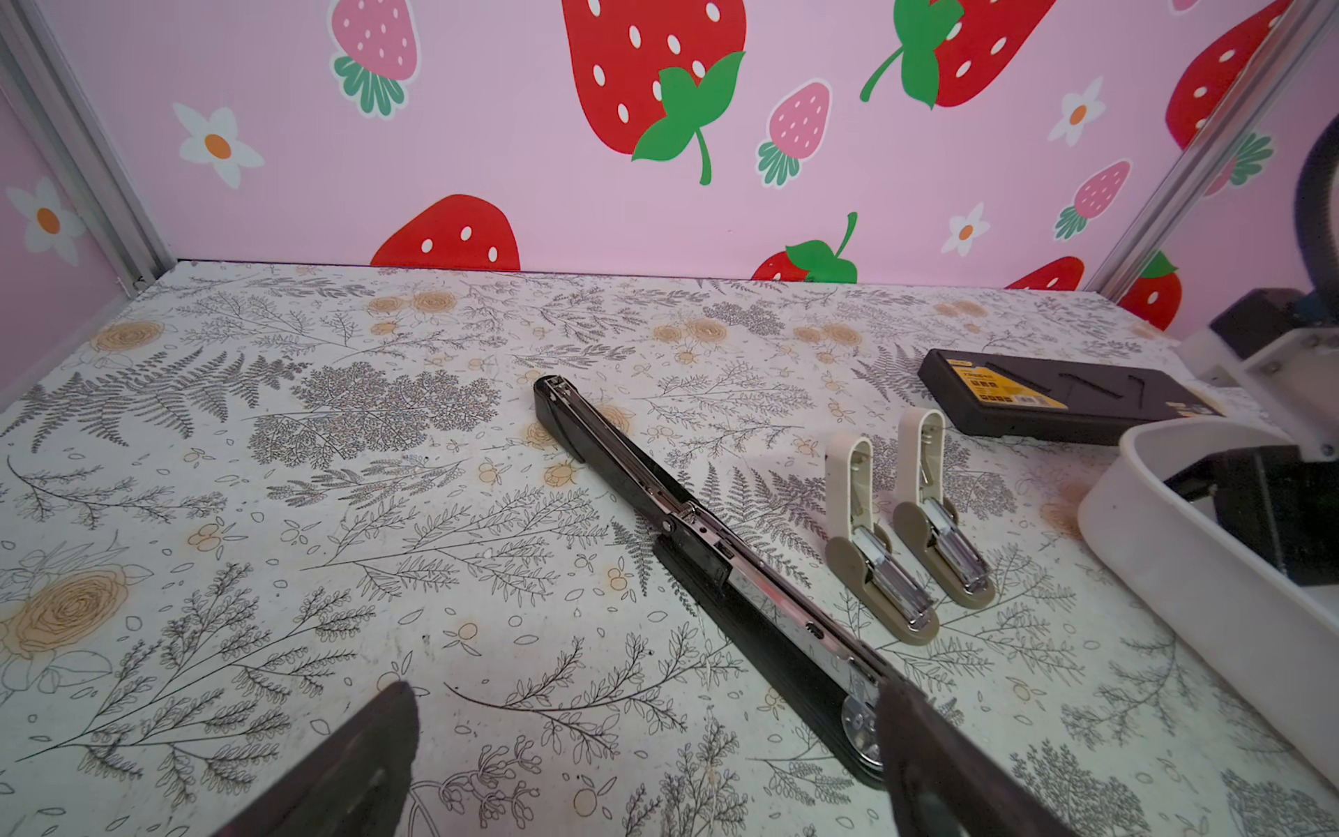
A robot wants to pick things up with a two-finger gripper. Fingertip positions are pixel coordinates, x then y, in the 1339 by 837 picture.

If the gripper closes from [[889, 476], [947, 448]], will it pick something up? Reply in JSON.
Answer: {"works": true}

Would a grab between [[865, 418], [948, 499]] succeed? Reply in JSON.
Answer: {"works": true}

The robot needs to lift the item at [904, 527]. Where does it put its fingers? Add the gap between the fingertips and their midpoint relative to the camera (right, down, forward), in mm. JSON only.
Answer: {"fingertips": [[866, 458], [1011, 548]], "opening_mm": 90, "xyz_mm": [176, 36, 291]}

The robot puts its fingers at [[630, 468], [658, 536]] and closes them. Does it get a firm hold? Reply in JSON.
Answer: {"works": false, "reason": "too_narrow"}

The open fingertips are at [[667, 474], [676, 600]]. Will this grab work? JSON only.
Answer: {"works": true}

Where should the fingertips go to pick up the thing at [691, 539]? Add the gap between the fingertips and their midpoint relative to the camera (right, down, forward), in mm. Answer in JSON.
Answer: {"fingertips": [[621, 554], [720, 508]], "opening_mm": 71, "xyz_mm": [14, 51, 278]}

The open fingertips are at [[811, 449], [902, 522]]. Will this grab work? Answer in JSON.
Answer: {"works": true}

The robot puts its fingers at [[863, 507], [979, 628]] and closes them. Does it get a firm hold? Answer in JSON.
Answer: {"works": false, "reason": "finger_hits_object"}

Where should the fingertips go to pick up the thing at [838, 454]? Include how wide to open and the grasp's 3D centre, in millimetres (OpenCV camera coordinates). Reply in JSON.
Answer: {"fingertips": [[822, 450], [895, 525]], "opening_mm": 58, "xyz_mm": [120, 26, 272]}

